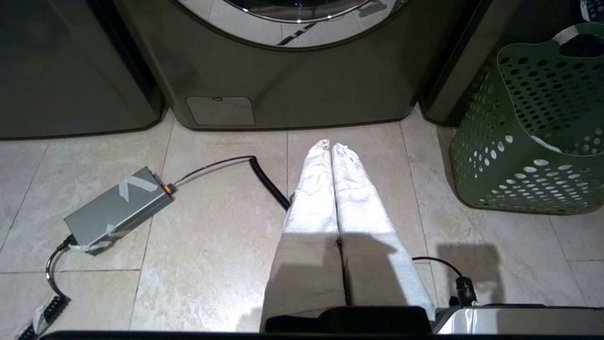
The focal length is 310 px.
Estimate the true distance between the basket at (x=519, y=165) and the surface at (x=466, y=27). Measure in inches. Approx. 12.5 in.
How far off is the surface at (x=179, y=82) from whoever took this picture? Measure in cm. Approx. 70.7 cm.
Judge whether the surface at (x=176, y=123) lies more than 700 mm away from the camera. Yes.
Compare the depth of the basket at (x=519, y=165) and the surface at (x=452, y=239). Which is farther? The surface at (x=452, y=239).
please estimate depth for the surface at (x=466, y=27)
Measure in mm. Approx. 662 mm.
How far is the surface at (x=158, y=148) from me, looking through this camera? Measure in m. Approx. 0.852 m.
